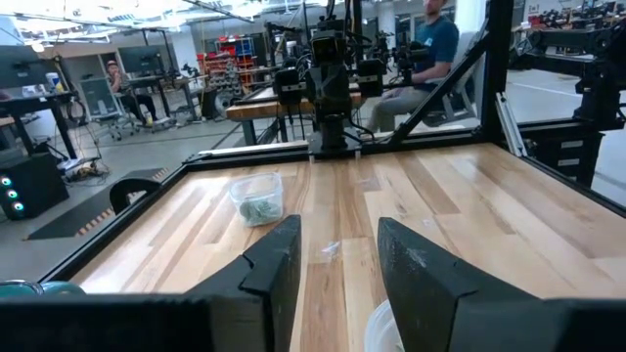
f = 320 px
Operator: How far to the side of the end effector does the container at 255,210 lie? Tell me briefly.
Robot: 104 mm to the left or so.
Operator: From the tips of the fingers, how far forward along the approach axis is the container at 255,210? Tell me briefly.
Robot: 346 mm from the fingertips.
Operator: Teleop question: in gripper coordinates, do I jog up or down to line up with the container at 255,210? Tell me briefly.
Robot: It's down.
